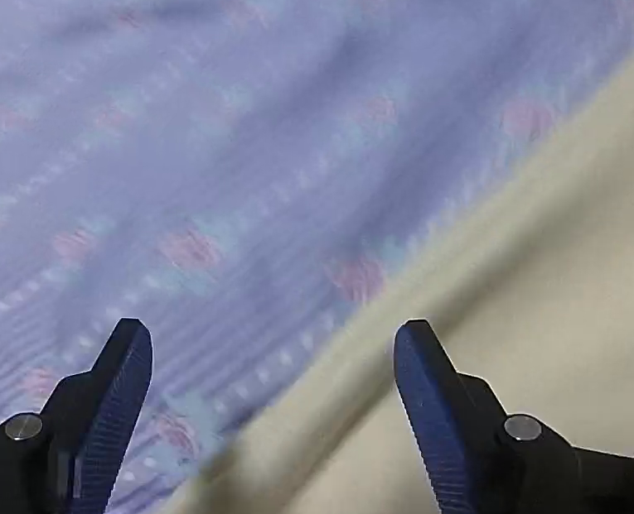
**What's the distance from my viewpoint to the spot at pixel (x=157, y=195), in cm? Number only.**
19.5

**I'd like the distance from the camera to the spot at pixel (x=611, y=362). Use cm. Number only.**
13.2

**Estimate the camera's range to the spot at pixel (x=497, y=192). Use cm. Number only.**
16.1

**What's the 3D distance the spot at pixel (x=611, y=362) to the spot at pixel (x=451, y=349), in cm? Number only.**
5.0

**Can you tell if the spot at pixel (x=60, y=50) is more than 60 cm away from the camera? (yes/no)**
No.

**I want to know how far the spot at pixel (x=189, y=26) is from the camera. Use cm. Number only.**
23.1

